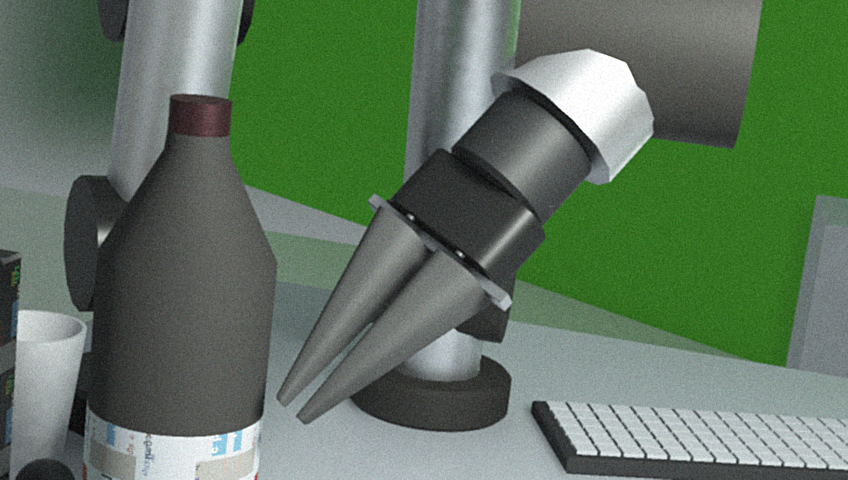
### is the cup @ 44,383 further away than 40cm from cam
yes

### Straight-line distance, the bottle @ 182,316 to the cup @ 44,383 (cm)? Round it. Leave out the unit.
36

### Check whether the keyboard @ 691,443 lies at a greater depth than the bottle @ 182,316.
yes

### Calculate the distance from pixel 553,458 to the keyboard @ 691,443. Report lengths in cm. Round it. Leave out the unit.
12

